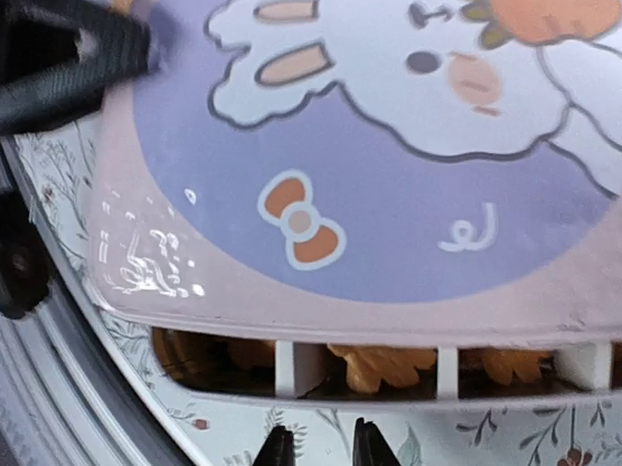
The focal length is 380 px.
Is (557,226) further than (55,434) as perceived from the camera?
No

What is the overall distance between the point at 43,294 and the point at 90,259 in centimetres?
6.3

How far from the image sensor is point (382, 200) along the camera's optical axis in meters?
0.089

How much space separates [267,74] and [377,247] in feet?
0.190

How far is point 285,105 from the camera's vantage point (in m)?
0.099

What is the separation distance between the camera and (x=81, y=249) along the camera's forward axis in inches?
7.86

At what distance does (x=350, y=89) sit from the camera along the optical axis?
0.313 feet

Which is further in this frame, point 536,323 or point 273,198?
point 273,198

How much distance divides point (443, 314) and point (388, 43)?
0.239ft

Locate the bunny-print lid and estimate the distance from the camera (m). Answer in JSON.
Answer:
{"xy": [406, 145], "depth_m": 0.090}

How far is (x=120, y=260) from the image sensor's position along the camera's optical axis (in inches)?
4.22

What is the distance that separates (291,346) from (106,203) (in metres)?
0.074

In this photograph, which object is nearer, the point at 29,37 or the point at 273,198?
the point at 273,198

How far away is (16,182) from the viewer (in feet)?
0.776

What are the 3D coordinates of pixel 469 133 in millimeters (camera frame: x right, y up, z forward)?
(39, 25, 86)

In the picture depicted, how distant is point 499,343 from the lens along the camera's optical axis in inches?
3.04

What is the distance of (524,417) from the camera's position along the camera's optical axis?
4.81 inches

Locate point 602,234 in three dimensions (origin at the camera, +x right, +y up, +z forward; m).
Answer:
(0.071, 0.000, 0.074)
